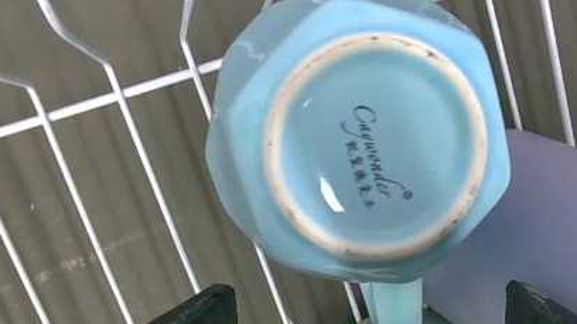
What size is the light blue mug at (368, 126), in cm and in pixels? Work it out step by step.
Actual size: about 6.3 cm
Endpoints: (272, 258), (451, 15)
Apparent size = sqrt((451 - 272)^2 + (258 - 15)^2) = 302 px
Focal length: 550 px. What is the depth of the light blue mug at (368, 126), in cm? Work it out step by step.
Depth = focal length * actual size / apparent size = 550 * 6.3 / 302 = 11.5 cm
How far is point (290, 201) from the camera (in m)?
0.114
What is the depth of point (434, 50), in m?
0.111
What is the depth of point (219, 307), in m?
0.136
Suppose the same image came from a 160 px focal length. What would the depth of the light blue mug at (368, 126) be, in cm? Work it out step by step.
Depth = focal length * actual size / apparent size = 160 * 6.3 / 302 = 3.3 cm
